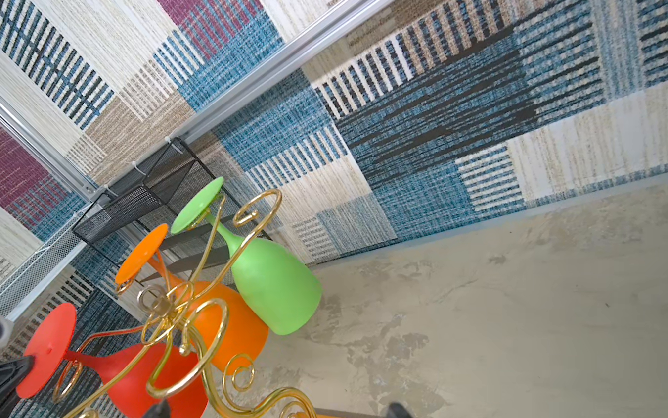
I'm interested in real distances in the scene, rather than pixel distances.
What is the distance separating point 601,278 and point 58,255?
37.35 inches

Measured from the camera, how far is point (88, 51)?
54.7cm

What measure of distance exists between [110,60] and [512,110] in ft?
2.138

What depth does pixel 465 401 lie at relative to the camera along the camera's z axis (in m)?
0.411

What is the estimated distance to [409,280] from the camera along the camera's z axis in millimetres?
586

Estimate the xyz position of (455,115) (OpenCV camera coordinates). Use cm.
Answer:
(17.2, -12.6, 54.2)

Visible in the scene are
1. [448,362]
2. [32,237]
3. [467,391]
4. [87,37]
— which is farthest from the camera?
[32,237]

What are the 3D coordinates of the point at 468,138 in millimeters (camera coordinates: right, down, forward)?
(196, -97, 559)

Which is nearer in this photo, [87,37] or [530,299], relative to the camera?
[530,299]

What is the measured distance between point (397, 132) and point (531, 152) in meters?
0.189

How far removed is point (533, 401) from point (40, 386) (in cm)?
46.9

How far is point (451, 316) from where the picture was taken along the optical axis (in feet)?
1.648

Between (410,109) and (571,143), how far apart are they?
22.0cm

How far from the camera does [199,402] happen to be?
12.38 inches

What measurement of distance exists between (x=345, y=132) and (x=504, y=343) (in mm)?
364

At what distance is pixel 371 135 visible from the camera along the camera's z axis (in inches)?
22.89

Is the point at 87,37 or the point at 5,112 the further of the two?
the point at 5,112

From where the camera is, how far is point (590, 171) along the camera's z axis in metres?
0.557

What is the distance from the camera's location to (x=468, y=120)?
54.4cm

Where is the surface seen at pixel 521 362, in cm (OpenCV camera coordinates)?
(21.0, 16.7, 41.6)

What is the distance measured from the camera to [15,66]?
59.0 cm

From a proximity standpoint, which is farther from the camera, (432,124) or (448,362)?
(432,124)

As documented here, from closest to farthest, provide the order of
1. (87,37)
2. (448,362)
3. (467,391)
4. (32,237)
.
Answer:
(467,391) → (448,362) → (87,37) → (32,237)
